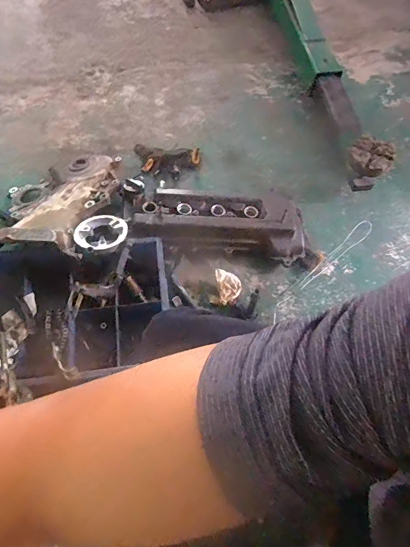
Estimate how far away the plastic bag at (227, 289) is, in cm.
96.1
